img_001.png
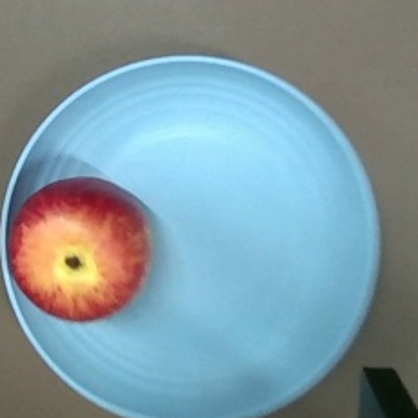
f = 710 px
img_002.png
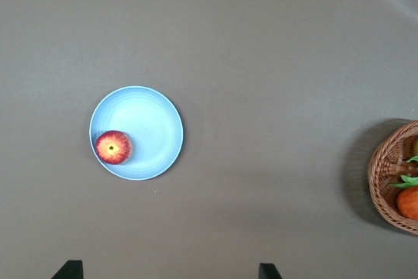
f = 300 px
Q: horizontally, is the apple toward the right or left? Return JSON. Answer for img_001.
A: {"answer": "left"}
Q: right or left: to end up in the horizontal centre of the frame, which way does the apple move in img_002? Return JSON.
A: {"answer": "right"}
